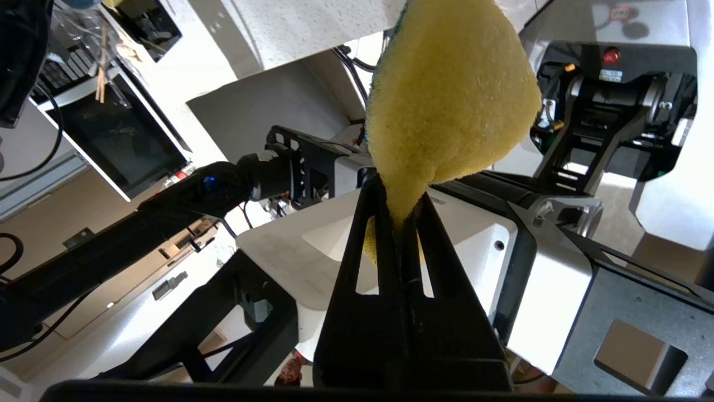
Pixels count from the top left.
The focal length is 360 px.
- Which is the closer of the two, the spot at column 467, row 251 or the spot at column 623, row 72?
- The spot at column 467, row 251 is the nearer one.
- Distance, the spot at column 467, row 251 to the spot at column 109, row 134? Report lengths in inches.
- My estimate is 49.5 in.
- Tell me the distance between the spot at column 300, row 156 and the spot at column 623, row 72. Report lengths in inches.
- Approximately 27.7 in.
- How far does the spot at column 264, row 192 lie from the point of view of this shot? Report lengths in inches.
- Estimated at 24.2 in.
- What's the range from the camera to the spot at column 109, row 134? Report lengths in inches.
- Estimated at 46.0 in.
